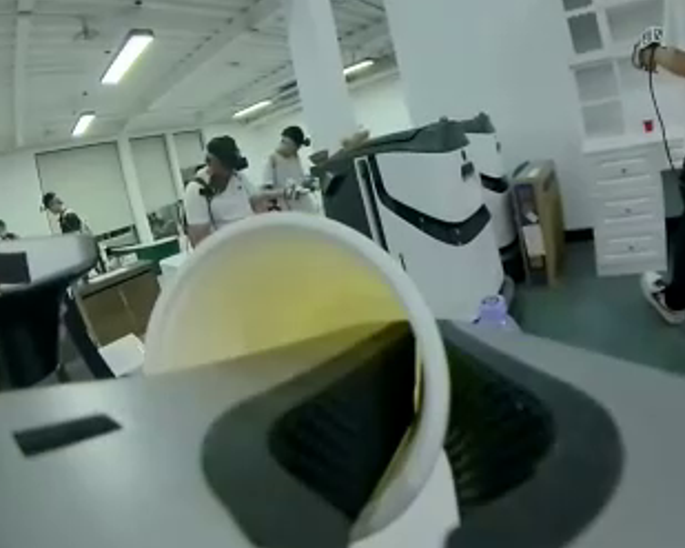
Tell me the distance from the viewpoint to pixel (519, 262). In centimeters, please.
177.1 cm.
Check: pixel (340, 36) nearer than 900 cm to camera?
Yes.
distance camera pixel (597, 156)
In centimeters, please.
127.3 cm.
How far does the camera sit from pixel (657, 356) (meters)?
0.986 m.
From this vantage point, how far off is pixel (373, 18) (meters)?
3.131 m.
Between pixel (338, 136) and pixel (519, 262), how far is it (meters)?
1.292 m.
